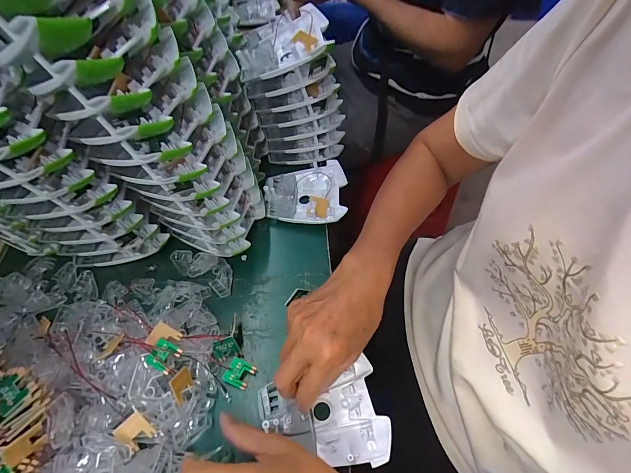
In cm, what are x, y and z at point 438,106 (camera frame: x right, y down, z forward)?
(28.4, -29.9, 78.5)

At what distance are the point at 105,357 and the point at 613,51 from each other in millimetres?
454

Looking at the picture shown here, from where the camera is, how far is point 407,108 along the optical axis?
778 mm

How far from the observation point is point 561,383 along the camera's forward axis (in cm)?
26.9

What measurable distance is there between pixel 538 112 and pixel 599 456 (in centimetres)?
27.5

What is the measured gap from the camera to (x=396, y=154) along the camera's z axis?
2.780 ft

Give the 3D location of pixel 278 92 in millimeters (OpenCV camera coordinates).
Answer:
(-43, -166, 394)

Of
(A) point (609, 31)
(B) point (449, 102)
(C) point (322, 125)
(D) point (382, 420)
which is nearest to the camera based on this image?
(A) point (609, 31)

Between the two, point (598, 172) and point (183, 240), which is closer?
point (598, 172)

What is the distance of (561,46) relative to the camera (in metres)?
0.25

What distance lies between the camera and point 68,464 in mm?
262

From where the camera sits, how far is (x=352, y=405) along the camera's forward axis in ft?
1.04

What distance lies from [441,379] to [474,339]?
0.246 ft

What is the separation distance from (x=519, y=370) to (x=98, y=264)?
1.541 feet

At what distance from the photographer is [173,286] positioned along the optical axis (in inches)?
15.44

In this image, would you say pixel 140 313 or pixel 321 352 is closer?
pixel 321 352

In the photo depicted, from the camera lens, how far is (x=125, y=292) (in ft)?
1.27

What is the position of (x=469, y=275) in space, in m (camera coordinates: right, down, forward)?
(0.169, 0.043, 0.375)

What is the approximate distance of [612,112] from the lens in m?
0.22

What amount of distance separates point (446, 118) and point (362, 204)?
0.49 meters

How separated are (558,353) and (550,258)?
7.8 cm

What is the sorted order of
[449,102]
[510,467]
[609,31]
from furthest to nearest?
[449,102] > [510,467] > [609,31]

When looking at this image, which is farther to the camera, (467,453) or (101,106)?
(467,453)
